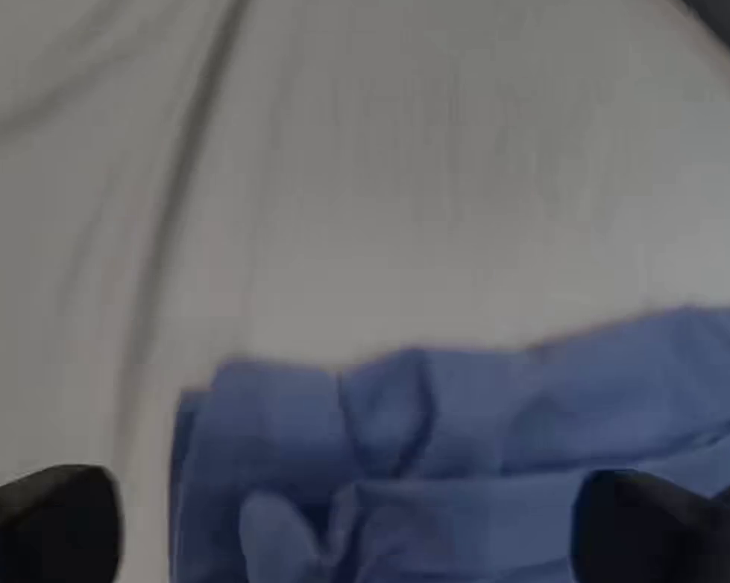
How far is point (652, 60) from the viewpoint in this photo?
44.9 cm

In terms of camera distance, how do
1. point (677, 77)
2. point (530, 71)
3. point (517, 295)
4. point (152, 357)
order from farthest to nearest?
point (677, 77) > point (530, 71) > point (517, 295) > point (152, 357)

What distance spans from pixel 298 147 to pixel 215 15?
144mm

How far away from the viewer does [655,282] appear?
253mm

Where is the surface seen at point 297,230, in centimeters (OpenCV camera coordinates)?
(-3.2, -2.9, 19.9)

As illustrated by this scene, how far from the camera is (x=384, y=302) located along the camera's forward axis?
195mm

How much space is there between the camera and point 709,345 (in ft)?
0.79

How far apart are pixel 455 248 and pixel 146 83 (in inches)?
8.10

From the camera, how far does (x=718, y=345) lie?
9.54 inches

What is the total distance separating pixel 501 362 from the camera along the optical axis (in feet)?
0.64

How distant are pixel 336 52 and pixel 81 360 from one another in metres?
0.24

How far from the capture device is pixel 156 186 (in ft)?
0.62

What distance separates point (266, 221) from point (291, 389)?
0.264 feet

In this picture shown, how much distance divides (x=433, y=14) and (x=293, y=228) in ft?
0.86

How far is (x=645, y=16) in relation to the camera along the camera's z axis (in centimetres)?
56.3

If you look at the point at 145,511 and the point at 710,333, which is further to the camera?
the point at 710,333

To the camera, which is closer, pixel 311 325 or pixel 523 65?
pixel 311 325

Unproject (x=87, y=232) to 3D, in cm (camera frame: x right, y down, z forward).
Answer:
(-12.9, -2.6, 16.9)

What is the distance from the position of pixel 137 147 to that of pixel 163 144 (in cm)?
1.4

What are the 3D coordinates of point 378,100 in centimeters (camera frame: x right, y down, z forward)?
(0.9, -12.1, 25.0)

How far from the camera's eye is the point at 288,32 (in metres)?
0.26

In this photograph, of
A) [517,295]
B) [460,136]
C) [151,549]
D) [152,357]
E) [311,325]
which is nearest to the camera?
[151,549]
